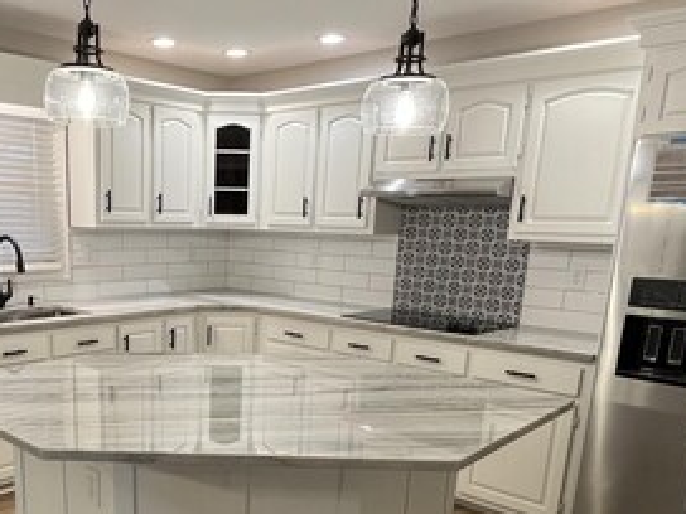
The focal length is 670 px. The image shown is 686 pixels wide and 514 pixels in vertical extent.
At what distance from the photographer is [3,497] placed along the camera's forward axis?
10.4 feet

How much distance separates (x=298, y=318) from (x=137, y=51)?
2.04 metres

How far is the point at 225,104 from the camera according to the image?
475 cm

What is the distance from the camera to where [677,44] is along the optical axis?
3102 mm

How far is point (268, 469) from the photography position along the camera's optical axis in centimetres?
184

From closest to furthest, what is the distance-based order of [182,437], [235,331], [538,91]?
[182,437] < [538,91] < [235,331]

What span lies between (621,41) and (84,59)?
2467mm

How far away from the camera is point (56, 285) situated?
4082 millimetres

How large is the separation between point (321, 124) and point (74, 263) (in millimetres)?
1802

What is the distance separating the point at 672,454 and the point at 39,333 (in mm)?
2965

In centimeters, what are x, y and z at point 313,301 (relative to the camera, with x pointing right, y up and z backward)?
(-24, -33, -485)

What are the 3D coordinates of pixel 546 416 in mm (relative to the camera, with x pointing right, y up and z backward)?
(553, -472, -2038)

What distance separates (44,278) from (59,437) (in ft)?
9.07

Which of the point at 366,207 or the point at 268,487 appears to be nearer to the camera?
the point at 268,487

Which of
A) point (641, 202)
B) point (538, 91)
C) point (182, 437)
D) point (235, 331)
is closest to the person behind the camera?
point (182, 437)

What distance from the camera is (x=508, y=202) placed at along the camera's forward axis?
4049 mm

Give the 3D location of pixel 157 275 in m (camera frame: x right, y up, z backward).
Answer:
(-1.37, -0.14, -4.79)

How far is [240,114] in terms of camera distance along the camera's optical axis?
4763mm

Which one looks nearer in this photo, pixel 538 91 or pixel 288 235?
pixel 538 91

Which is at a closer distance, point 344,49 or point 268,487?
point 268,487

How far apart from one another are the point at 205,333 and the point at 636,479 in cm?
256

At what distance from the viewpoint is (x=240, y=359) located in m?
2.63

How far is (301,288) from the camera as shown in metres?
4.98
